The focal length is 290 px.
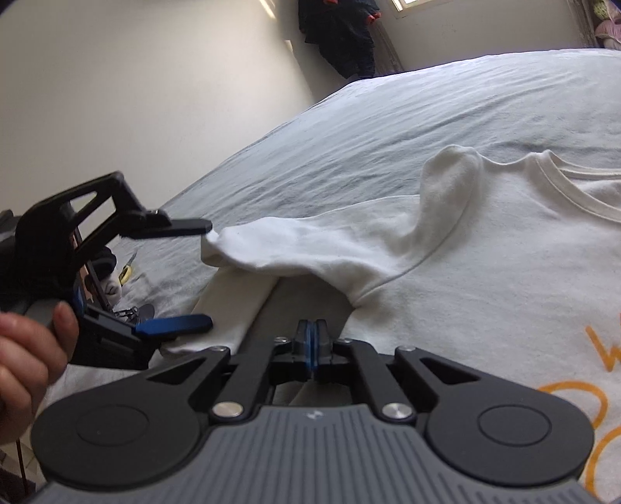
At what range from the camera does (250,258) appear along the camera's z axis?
0.602 ft

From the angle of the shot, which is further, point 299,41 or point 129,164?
point 299,41

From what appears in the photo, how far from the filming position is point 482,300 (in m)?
0.12

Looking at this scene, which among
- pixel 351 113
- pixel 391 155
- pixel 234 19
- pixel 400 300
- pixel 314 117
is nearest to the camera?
pixel 400 300

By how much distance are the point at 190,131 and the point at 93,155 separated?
59.6 centimetres

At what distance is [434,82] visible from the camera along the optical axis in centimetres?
65.4

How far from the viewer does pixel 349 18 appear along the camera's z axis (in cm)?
159.4

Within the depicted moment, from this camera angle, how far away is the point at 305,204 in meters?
0.32

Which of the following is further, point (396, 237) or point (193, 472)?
point (396, 237)

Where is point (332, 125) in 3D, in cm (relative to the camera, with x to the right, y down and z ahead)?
(5.2, -34.5, 69.7)

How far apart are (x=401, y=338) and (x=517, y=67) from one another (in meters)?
0.80

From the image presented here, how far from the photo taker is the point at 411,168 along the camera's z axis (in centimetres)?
26.9

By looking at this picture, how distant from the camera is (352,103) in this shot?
917 millimetres

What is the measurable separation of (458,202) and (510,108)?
0.28 m

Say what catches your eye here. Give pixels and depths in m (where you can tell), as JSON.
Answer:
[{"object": "soft white cotton shirt", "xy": [486, 248], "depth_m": 0.144}, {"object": "wrinkled grey bed", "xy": [407, 116]}]

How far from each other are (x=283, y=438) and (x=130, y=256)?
2.563 ft

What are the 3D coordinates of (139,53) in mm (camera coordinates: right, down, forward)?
(-1035, -1220, 1159)

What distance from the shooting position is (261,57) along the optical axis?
169.7 cm
